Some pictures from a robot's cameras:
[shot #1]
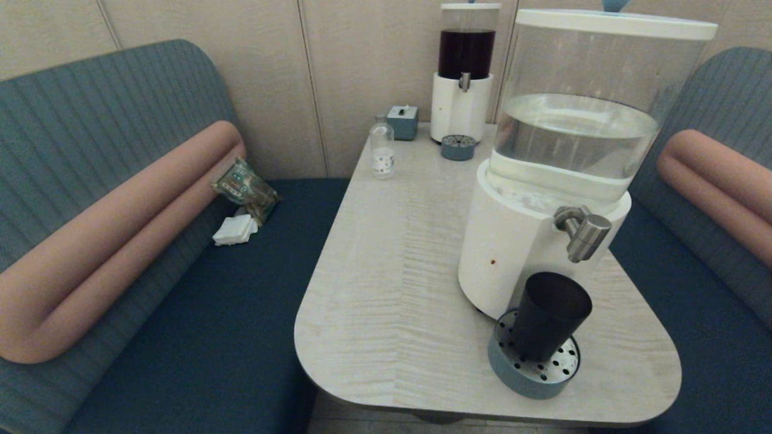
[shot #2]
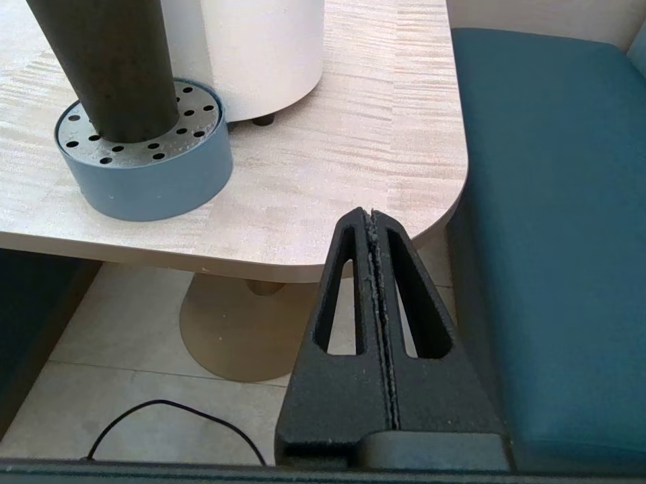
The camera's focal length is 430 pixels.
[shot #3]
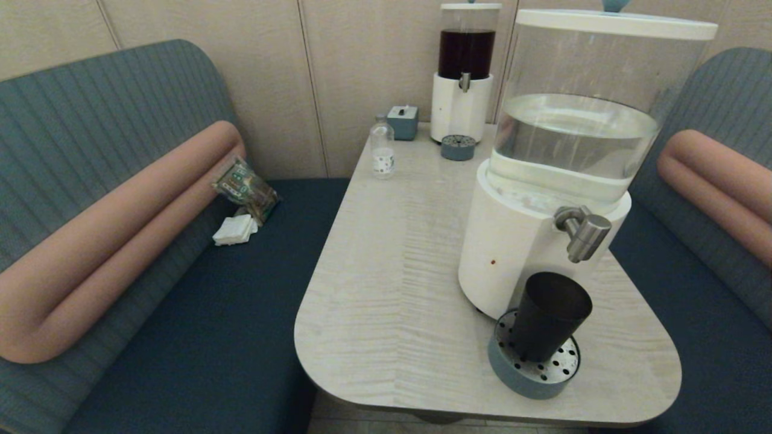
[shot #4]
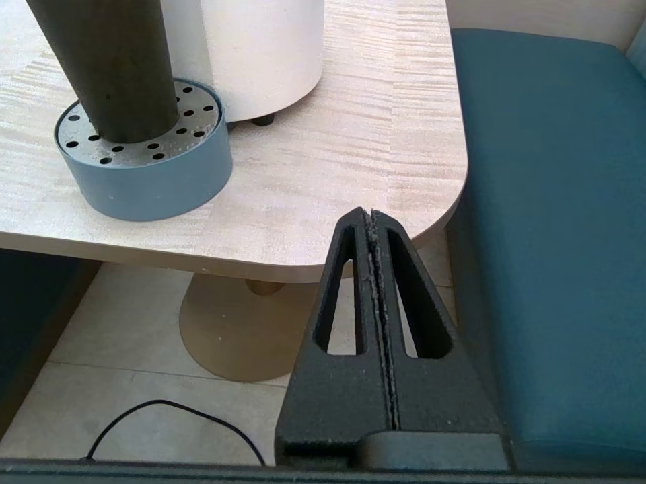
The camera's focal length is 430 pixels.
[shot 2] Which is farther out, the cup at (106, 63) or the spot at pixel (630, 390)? spot at pixel (630, 390)
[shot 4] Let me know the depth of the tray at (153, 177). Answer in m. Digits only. 0.297
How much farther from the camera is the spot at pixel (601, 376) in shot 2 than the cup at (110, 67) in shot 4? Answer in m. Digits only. 0.310
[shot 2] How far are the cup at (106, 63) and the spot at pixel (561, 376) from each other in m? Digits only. 0.618
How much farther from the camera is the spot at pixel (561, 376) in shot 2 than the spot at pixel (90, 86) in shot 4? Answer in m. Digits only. 0.299
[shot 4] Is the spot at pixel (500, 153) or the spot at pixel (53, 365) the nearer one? spot at pixel (500, 153)
